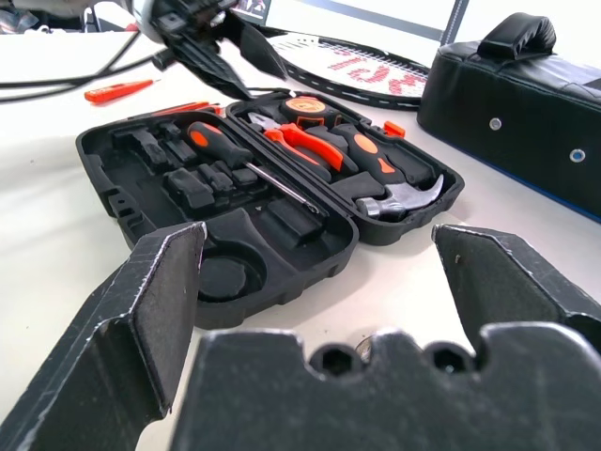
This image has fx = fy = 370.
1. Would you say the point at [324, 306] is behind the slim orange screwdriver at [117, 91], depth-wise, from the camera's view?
no
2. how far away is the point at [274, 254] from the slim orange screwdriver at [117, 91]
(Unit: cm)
35.6 cm
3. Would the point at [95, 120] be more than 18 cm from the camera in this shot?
yes
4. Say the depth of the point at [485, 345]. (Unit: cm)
5.2 cm
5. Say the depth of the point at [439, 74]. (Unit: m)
0.469 m
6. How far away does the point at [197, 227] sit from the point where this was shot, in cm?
10.0 cm
